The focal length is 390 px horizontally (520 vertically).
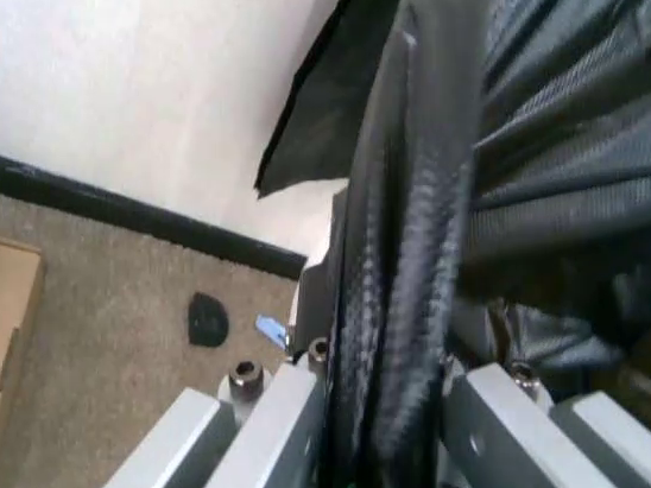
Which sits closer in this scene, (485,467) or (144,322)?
(485,467)

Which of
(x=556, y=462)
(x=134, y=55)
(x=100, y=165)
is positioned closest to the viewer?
(x=556, y=462)

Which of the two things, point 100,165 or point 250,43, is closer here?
point 250,43

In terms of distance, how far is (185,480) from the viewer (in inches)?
2.70

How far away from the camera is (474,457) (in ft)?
0.26

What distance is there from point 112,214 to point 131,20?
240 mm

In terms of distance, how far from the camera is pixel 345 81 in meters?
0.33

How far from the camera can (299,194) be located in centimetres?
52.3

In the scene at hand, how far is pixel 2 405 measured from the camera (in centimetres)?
37.0

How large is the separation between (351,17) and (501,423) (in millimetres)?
264

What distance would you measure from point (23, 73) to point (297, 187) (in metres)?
0.30

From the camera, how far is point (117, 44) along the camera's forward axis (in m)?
0.35

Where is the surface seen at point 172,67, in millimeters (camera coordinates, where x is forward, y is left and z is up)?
(376, 149, 129)

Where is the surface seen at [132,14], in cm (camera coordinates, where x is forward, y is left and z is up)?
(33.8, 16.9, 15.1)

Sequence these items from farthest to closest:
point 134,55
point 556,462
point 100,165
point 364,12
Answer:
point 100,165
point 134,55
point 364,12
point 556,462

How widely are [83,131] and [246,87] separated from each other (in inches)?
7.42

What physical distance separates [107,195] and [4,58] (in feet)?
0.54

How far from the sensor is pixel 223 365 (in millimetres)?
545

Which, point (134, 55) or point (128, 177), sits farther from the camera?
point (128, 177)

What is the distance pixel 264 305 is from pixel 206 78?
30.6 centimetres

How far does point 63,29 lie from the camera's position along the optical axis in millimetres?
340

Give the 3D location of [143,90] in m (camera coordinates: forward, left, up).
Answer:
(0.392, 0.186, 0.117)

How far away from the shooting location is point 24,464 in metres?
0.39
